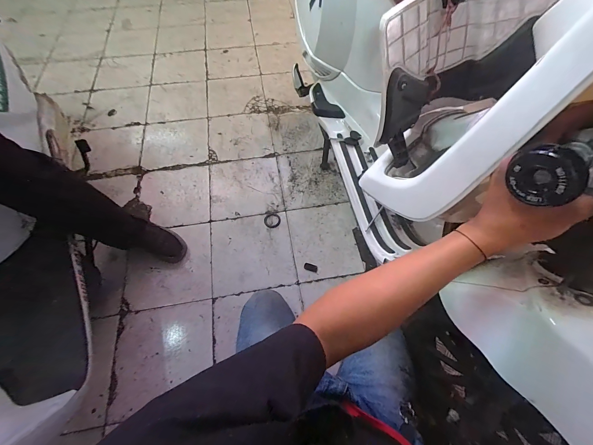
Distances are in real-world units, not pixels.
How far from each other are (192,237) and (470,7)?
0.977 meters

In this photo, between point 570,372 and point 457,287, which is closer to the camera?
point 570,372

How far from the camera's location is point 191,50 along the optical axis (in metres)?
1.533

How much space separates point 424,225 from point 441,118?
0.235 metres

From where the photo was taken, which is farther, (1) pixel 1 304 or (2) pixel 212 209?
(2) pixel 212 209

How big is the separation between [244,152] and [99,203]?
58.7 centimetres

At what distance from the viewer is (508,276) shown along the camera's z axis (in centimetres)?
40.7

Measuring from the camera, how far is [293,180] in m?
1.133

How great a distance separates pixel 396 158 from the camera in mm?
520

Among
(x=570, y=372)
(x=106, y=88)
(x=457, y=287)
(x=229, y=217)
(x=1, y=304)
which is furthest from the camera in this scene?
(x=106, y=88)

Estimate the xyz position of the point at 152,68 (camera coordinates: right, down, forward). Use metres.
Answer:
(-0.793, -0.847, 1.453)

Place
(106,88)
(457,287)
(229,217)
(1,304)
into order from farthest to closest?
1. (106,88)
2. (229,217)
3. (1,304)
4. (457,287)

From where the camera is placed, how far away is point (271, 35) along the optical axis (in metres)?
1.657

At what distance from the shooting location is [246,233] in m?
1.000

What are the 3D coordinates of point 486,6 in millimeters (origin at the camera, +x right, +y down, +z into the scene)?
(328, -372, 456)

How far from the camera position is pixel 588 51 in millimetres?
187

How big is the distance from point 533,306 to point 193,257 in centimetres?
92.2

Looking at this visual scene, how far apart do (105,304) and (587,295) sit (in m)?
1.157

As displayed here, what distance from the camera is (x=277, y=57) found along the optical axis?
153.6 cm

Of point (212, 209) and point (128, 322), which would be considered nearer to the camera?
point (128, 322)

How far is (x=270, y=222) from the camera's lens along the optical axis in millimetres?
1037

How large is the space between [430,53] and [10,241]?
976mm

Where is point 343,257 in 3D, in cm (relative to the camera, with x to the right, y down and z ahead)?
(17.2, 12.9, 97.9)
